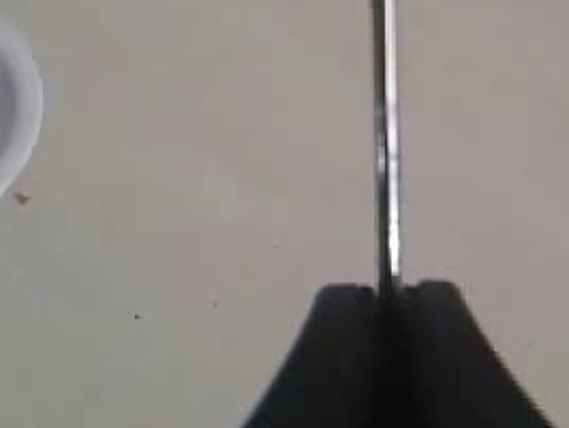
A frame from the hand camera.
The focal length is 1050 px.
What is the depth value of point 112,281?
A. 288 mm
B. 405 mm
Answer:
A.
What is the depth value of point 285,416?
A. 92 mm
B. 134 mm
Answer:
A.
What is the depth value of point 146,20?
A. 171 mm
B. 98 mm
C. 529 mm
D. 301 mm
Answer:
D.
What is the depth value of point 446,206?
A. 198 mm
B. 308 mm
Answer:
B.
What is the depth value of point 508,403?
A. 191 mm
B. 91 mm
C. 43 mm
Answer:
B.
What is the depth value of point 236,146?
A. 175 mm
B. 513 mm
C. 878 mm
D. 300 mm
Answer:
D.
